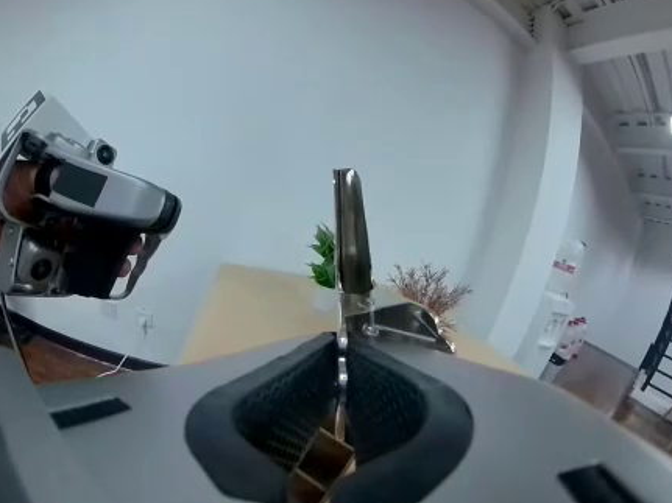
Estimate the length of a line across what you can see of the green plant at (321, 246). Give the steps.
Real size ≈ 20.1 cm
Opposite edges: (321, 225), (321, 285)
Apparent size = 285 - 225 = 60 px
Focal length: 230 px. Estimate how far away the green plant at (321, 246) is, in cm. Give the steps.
Depth = focal length · real size / apparent size = 230 · 20.1 / 60 = 77.0 cm
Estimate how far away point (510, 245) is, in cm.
123.9
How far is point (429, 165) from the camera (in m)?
1.154
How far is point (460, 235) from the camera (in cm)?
130.5
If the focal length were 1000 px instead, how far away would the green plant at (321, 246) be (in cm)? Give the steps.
Depth = focal length · real size / apparent size = 1000 · 20.1 / 60 = 335.0 cm
